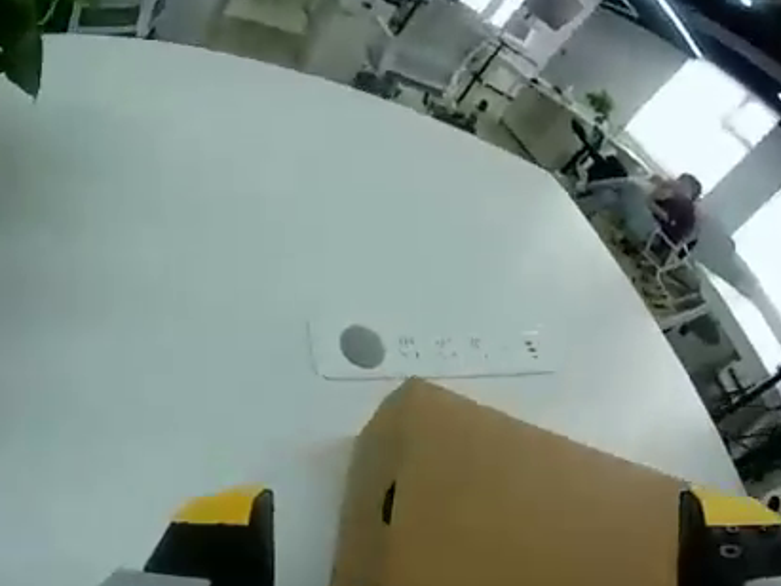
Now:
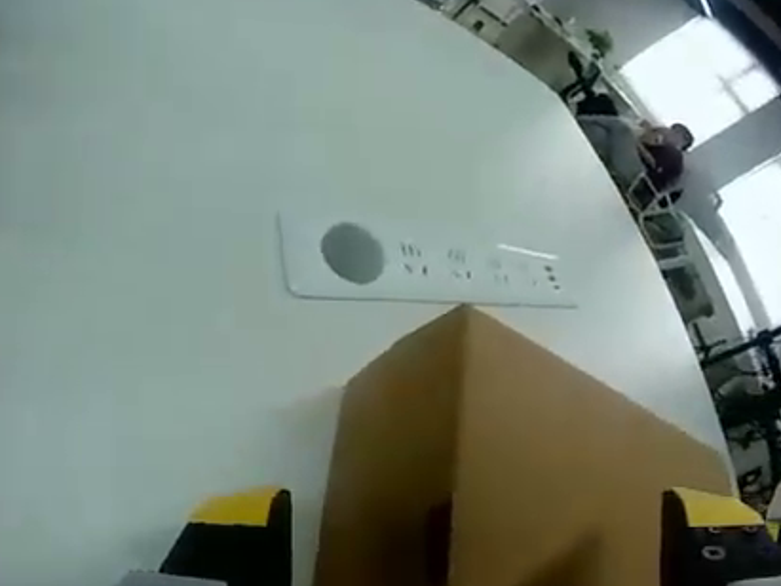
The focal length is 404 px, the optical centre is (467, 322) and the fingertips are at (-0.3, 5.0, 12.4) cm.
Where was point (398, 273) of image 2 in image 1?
[396, 358]
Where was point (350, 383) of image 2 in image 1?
[361, 434]
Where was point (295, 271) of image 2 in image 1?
[321, 361]
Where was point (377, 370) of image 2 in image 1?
[373, 422]
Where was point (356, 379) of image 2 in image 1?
[363, 431]
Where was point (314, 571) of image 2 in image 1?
[331, 571]
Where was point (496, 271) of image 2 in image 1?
[477, 350]
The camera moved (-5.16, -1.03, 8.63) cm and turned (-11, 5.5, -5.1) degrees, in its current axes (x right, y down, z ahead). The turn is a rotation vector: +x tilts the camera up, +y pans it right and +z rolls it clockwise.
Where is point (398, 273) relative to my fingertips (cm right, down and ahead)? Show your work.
Match in image 1: (396, 358)
Lens distortion: small
Without the rotation = (396, 358) rotated by (11, -5.5, 5.1) degrees = (355, 272)
Shift in x = 355 − 398 = -43 px
Pixels from centre = 355 − 467 = -112 px
Depth = (focal length × move right − pixels from centre × move ahead) / shift = (404 × (-5.16) − (-112) × 8.63) / (-43) = (-2084.64 − (-966.56)) / (-43) = -1118.08 / (-43) = 26.0 cm
Right of the camera = (x − centre x) × depth / focal length = (398 − 467) × 26.0 / 404 = -4.4 cm
Down from the camera = (y − centre y) × depth / focal length = (273 − 322) × 26.0 / 404 = -3.2 cm
From the fingertips = (right, down, depth) − fingertips = (-4.4, -3.2, 26.0) − (-0.3, 5.0, 12.4) = (-4.1, -8.2, 13.6) cm
Between the fingers? no
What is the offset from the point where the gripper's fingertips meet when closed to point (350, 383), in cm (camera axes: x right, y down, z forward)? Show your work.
Match in image 1: (361, 434)
Lens distortion: too large to triangulate
Depth by eye ≈ 18.9 cm
Right of the camera ≈ -5.7 cm
Down from the camera ≈ 2.9 cm
From the fingertips = (right, down, depth) − fingertips = (-5.7, 2.9, 18.9) − (-0.3, 5.0, 12.4) = (-5.4, -2.1, 6.5) cm
Between the fingers? no
